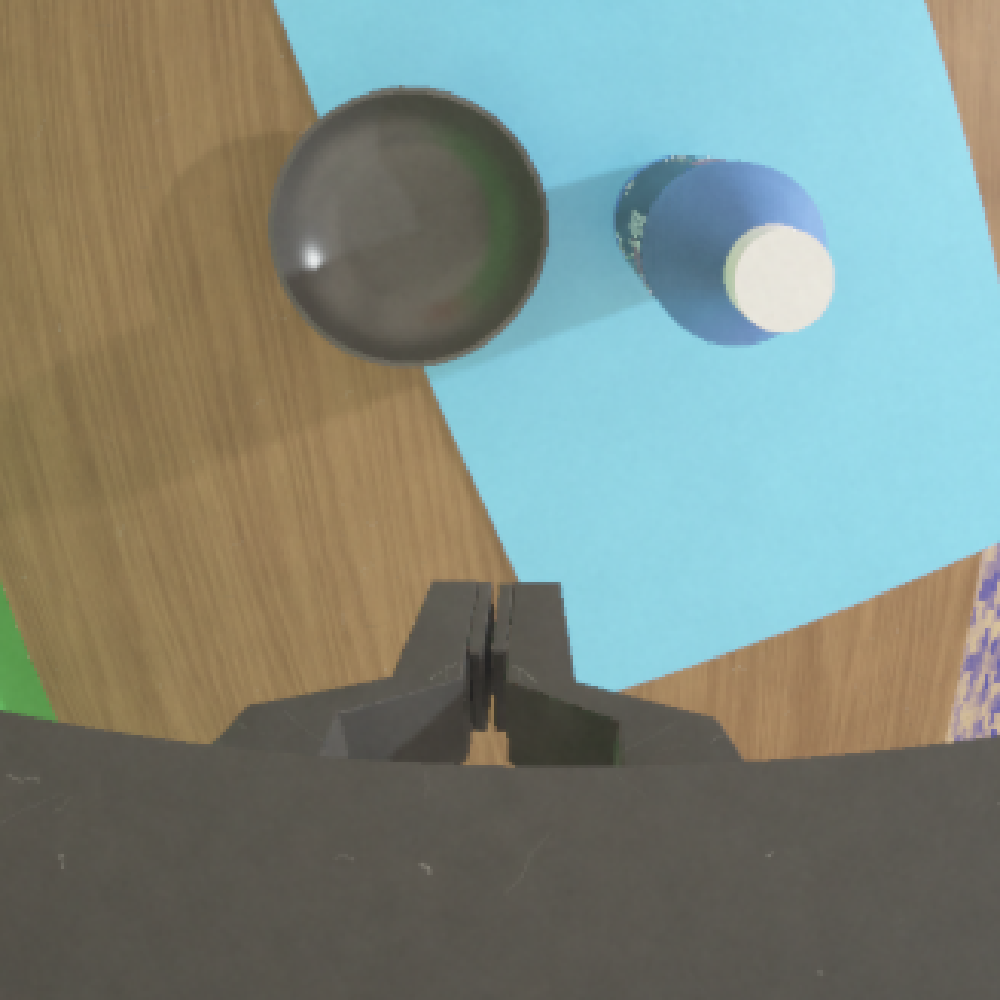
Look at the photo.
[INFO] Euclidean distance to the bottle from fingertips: 0.159m.
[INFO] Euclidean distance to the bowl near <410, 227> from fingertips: 0.289m.
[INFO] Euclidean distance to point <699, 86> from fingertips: 0.316m.
